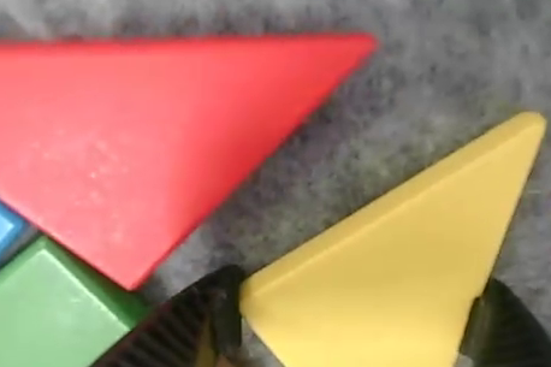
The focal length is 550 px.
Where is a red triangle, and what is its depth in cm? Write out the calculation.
Position in the image: (112, 142)
Edge pixels: (137, 43), (143, 278)
Span in the image = sqrt((143 - 137)^2 + (278 - 43)^2) = 235 px
Physical span ≈ 4.5 cm
Depth = focal length * physical span / span in the image = 550 * 4.5 / 235 = 10.5 cm
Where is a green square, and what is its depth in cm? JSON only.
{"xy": [48, 315], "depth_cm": 11.4}
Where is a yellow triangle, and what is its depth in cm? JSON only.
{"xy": [361, 311], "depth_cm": 10.9}
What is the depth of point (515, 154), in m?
0.098
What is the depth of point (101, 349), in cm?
11.6
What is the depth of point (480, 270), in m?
0.105
